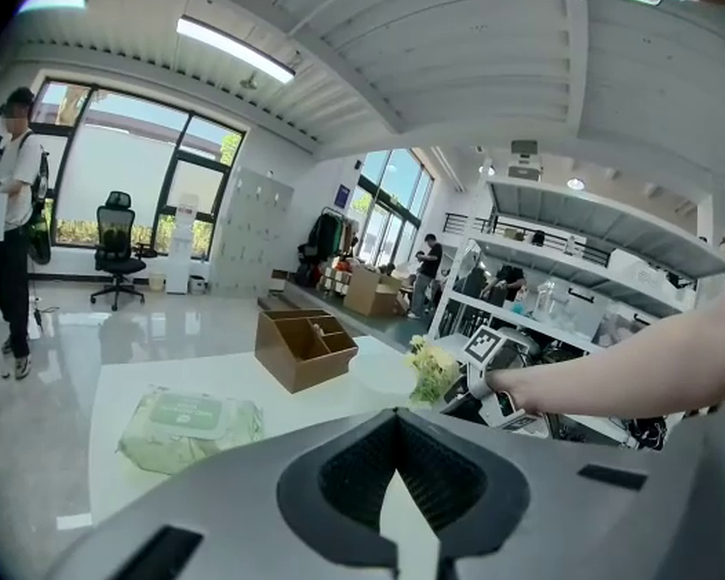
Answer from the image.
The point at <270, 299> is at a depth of 10.0 ft.
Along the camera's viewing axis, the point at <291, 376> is 1.2 ft out.
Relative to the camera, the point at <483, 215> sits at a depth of 18.4 ft.
